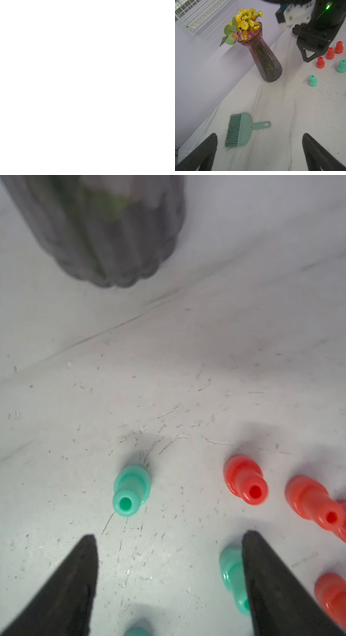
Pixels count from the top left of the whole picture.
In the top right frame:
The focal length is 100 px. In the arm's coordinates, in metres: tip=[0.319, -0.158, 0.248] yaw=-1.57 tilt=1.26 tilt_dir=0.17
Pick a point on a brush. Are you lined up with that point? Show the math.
Brush: pixel (241, 130)
Where the gripper would land if it went straight down: (303, 163)
Gap right in the picture ≈ -0.201 m
Gap up in the picture ≈ 0.105 m
Picture right, in the arm's axes = (cos(yaw), sin(yaw)) = (cos(-1.57), sin(-1.57)) = (0.001, -1.000)
Picture up, in the arm's axes = (-sin(yaw), cos(yaw)) = (1.000, 0.001)
Move = gap right × picture right + gap up × picture up = -0.201 × (0.001, -1.000) + 0.105 × (1.000, 0.001) = (0.105, 0.201) m
Goal = tip + move = (0.319, -0.158) + (0.105, 0.201) = (0.424, 0.043) m
Distance to move = √(0.105² + 0.201²) = 0.227 m
Lined up (within 0.02 m)? 0.227 ≥ 0.02, so no
